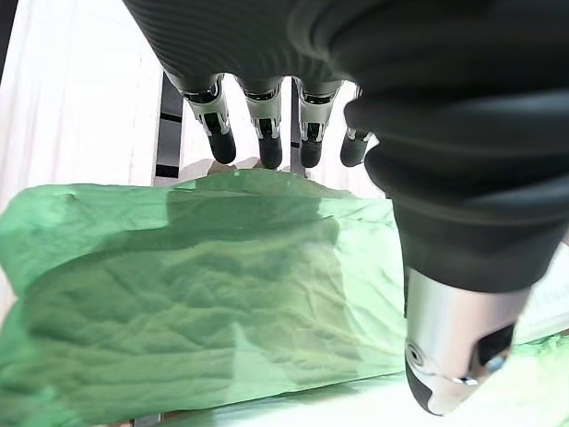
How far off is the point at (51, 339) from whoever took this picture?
104 mm
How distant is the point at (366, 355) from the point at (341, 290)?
32 mm
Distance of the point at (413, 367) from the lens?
73 mm
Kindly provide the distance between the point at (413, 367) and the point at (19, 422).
134 mm
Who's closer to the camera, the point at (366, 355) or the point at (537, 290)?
the point at (366, 355)
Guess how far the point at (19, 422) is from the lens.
96 mm
